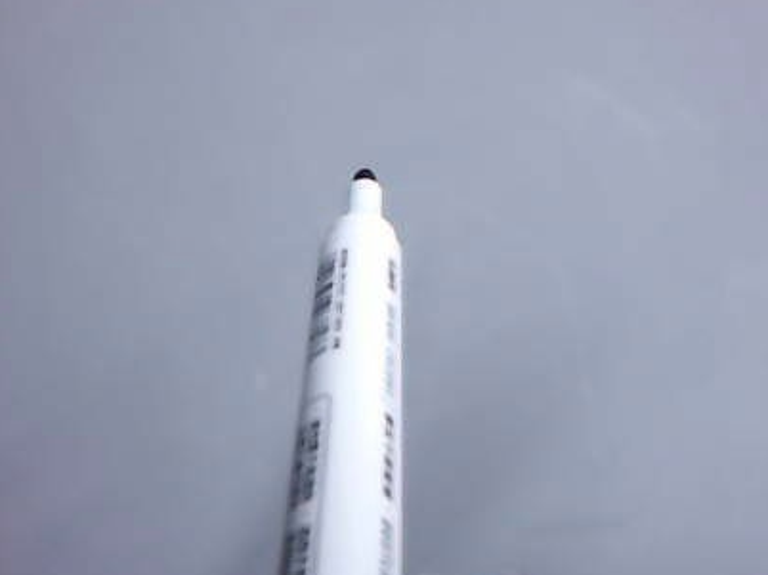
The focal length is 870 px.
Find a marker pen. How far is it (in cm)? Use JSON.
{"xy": [339, 470], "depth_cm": 10.2}
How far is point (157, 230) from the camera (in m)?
0.31
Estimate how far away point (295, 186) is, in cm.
29.7
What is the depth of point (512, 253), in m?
0.28
